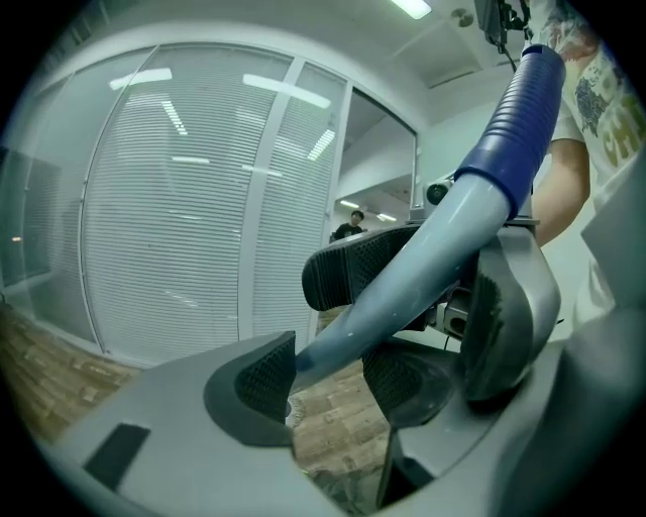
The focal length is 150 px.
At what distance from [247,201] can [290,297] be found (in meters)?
0.620

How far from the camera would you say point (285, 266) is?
0.898m

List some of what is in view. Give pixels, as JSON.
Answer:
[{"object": "handle", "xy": [424, 273]}]

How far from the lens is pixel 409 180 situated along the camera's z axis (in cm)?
199.8

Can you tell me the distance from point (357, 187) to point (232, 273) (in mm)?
2955

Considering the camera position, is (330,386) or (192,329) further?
(330,386)

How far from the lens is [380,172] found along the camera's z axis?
7.802 feet

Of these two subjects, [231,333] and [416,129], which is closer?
[231,333]

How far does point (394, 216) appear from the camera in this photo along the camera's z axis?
17.102 ft

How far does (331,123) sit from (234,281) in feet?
3.928

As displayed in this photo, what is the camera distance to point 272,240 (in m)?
0.842

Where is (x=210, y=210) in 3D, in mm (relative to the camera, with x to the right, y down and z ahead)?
(-604, -250, 673)

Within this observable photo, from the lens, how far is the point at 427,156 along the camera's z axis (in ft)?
3.805

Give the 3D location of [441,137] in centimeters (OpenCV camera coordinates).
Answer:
(107.5, -111.8, 99.1)

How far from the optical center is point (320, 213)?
93.8 cm

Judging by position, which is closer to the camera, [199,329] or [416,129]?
[199,329]

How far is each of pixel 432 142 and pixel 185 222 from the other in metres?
2.053

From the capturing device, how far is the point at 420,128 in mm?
1188
